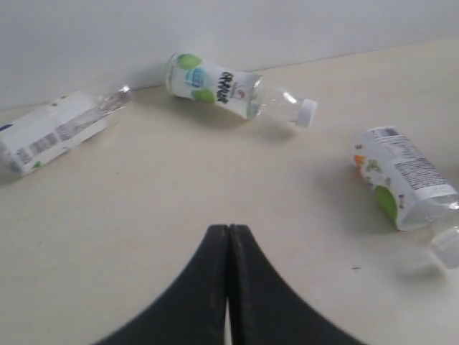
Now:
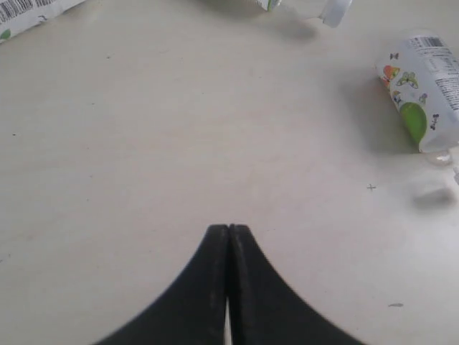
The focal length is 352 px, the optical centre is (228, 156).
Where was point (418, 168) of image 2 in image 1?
[399, 246]
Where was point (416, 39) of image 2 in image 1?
[373, 131]
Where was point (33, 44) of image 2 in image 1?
[57, 170]
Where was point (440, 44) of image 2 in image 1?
[396, 133]
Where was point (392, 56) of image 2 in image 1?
[357, 147]
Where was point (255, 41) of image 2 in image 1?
[241, 146]
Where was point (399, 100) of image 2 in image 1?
[372, 185]
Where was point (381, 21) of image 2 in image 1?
[352, 118]
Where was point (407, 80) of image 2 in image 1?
[372, 166]
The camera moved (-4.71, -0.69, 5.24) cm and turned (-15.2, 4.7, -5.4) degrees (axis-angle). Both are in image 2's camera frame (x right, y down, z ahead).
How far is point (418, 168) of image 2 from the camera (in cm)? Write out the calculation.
Match in image 1: (399, 246)
Lens distortion: small
Without the rotation = (399, 246) rotated by (15.2, -4.7, 5.4) degrees = (355, 163)
Parallax in x = 355 - 418 = -63 px
Pixels from centre = 355 - 228 = 127 px
Depth = (focal length * move right - pixels from centre * move ahead) / parallax = (352 * (-4.71) - 127 * 5.24) / (-63) = (-1657.92 - 665.48) / (-63) = -2323.4 / (-63) = 36.9 cm
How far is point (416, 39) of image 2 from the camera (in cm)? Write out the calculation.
Match in image 1: (373, 131)
Lens distortion: small
Without the rotation = (373, 131) rotated by (15.2, -4.7, 5.4) degrees = (353, 49)
Parallax in x = 353 - 416 = -63 px
Pixels from centre = 353 - 228 = 125 px
Depth = (focal length * move right - pixels from centre * move ahead) / parallax = (352 * (-4.71) - 125 * 5.24) / (-63) = (-1657.92 - 655) / (-63) = -2312.92 / (-63) = 36.7 cm
